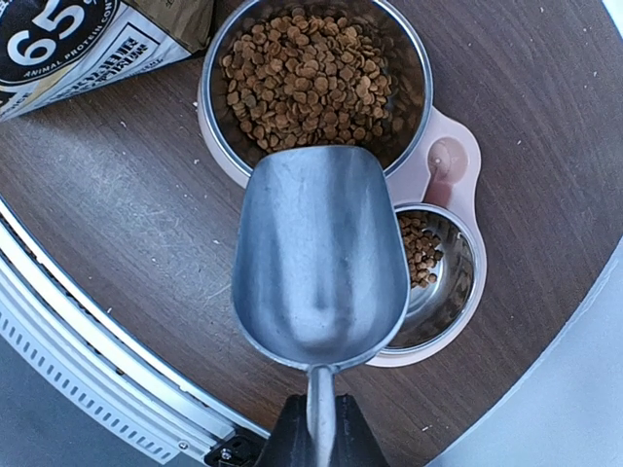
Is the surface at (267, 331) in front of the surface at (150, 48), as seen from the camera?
Yes.
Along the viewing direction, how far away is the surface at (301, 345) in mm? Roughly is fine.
100 mm.
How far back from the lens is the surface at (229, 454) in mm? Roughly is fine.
292 mm.
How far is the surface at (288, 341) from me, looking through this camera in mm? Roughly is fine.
101 mm.
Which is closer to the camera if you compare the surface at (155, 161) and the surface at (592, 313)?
The surface at (155, 161).
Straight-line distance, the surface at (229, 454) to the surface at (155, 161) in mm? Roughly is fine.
303 mm.
